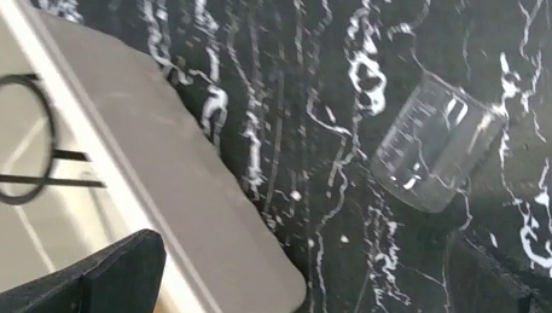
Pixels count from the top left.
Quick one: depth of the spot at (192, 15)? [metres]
0.436 metres
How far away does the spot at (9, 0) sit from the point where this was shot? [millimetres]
316 millimetres
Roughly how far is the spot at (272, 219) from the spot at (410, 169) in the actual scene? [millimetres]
113 millimetres
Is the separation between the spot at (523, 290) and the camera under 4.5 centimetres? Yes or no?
no
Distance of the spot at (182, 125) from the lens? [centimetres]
40.0 centimetres
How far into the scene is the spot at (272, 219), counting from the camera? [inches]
15.6 inches
